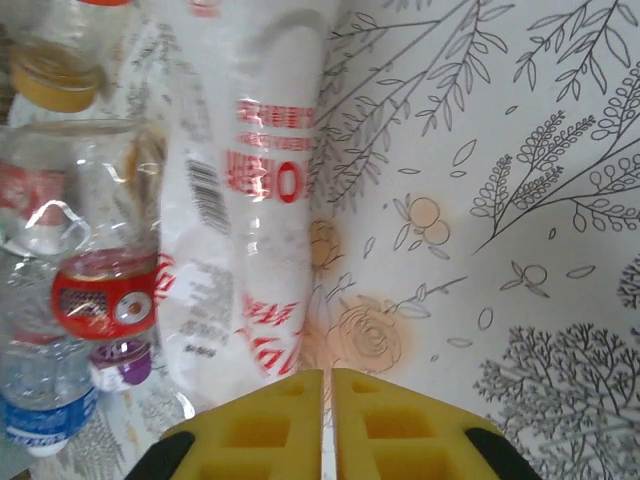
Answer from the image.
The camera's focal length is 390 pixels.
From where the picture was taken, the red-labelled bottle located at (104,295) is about 7.4in away.
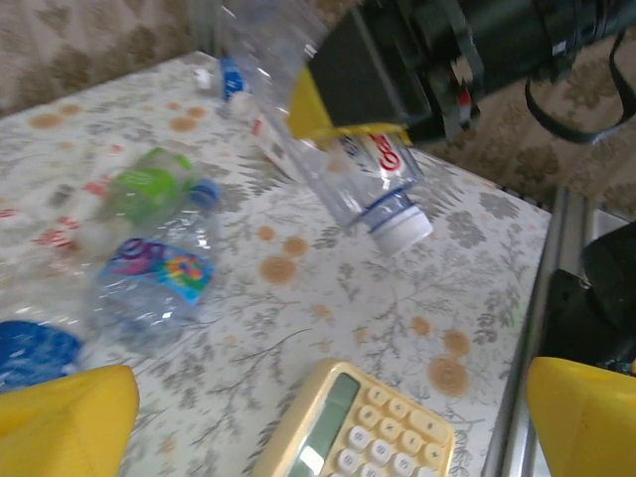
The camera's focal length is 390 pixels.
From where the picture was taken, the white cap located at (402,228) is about 8.1in away.
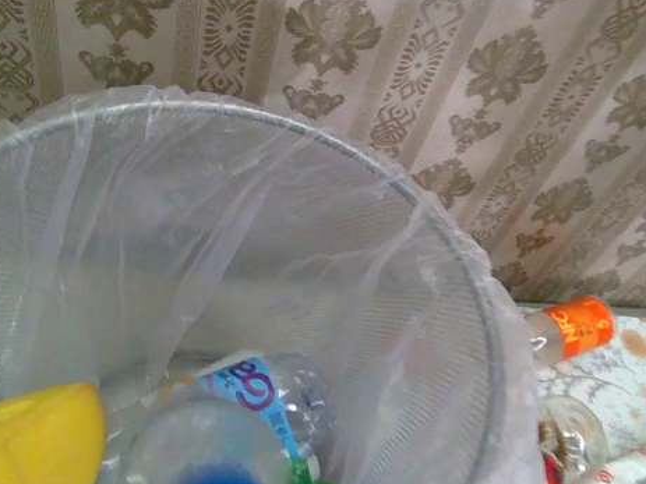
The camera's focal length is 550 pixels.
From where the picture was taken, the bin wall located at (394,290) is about 12.2in away.
